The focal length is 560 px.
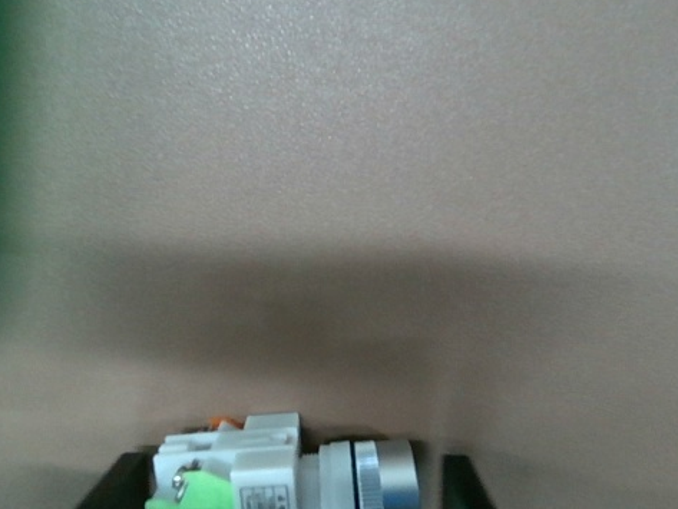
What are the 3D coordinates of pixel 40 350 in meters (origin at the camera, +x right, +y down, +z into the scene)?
(-0.076, 0.025, 0.140)

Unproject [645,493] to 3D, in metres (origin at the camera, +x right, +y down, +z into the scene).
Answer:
(0.086, 0.067, 0.154)

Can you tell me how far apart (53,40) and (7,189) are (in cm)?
3.7

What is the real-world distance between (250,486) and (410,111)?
92mm

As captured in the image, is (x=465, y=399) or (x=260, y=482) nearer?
(x=260, y=482)

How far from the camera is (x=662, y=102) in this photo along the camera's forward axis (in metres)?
0.133

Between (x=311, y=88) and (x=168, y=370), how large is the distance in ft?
0.262

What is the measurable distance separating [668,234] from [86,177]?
0.144 metres

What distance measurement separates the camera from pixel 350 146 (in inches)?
5.25

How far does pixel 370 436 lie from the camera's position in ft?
0.486

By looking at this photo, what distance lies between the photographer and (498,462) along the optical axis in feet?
0.495

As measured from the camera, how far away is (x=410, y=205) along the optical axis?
13.7cm

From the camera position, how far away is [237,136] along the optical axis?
0.132 m

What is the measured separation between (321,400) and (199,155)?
70mm

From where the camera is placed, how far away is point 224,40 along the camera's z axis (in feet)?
0.420

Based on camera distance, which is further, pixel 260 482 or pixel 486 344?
pixel 486 344

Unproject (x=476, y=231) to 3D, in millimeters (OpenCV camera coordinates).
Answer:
(34, -6, 138)

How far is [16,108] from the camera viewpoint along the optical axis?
0.419ft

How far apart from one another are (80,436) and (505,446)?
0.114m

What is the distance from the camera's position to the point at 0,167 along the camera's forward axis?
5.12 inches
